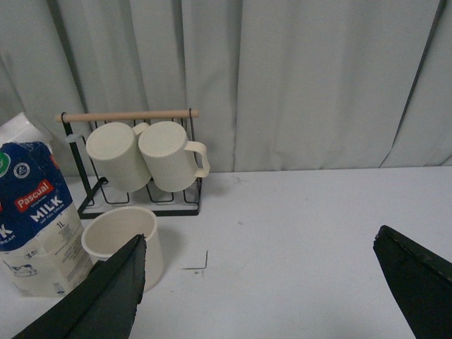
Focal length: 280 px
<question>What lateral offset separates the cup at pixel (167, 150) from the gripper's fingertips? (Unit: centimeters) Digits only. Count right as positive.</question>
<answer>-9.7</answer>
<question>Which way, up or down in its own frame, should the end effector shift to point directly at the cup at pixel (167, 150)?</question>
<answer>down</answer>
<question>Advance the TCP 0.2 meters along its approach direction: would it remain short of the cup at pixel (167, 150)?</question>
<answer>yep</answer>
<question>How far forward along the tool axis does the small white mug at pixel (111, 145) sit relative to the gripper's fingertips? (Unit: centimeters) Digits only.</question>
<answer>31.3</answer>
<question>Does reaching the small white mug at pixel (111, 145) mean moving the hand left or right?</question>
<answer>left</answer>
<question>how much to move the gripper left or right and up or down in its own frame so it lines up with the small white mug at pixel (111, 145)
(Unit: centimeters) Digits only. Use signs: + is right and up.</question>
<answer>[-18.3, -10.7]</answer>
